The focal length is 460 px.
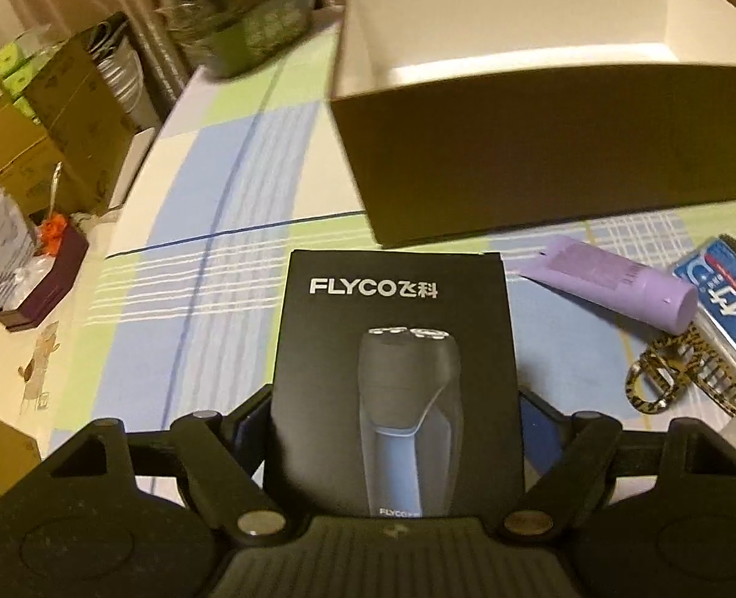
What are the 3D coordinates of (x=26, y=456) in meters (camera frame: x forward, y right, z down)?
(0.549, -0.554, 0.258)

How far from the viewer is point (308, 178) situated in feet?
1.20

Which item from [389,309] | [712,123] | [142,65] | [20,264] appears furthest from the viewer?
[142,65]

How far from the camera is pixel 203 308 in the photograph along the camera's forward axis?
31.6 centimetres

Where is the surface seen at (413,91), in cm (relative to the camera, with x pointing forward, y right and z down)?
(20.5, 2.1, -10.1)

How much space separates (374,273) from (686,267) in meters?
0.18

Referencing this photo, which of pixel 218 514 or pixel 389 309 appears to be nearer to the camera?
pixel 218 514

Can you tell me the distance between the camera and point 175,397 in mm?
277

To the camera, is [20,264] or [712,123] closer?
[712,123]

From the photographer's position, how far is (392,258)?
0.15m

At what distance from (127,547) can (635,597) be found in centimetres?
6.7

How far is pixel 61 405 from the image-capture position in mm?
297

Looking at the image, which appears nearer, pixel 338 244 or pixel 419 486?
pixel 419 486

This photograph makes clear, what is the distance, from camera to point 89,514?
5.6cm

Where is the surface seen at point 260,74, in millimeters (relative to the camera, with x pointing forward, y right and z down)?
(500, -135, -273)

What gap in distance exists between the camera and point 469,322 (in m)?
0.14

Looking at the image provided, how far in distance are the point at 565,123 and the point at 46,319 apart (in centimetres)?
97.8

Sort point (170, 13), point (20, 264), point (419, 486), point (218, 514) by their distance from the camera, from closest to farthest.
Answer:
point (218, 514) < point (419, 486) < point (170, 13) < point (20, 264)

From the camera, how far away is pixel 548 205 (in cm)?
26.7

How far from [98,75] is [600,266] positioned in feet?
4.45

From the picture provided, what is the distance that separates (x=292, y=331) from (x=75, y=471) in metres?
0.08

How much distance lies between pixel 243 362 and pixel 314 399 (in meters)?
0.17

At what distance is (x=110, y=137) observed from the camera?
3.509 ft
